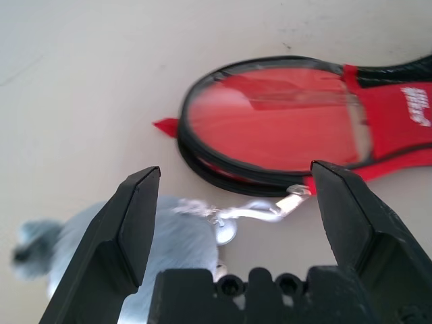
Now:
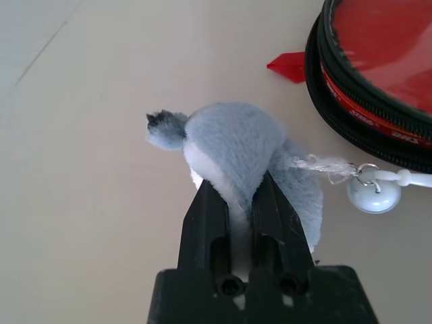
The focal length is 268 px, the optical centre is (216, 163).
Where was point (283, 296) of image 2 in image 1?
on the gripper
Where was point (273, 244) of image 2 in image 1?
on the gripper
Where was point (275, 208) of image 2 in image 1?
on the gripper
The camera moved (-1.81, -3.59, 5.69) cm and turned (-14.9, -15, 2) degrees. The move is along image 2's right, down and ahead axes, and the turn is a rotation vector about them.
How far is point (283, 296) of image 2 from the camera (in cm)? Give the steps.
In image 1: it moves with the camera, so can't triangulate
Depth by eye ≈ 5.7 cm
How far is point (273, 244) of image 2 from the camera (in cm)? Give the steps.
In image 1: it moves with the camera, so can't triangulate
Depth by eye ≈ 7.8 cm
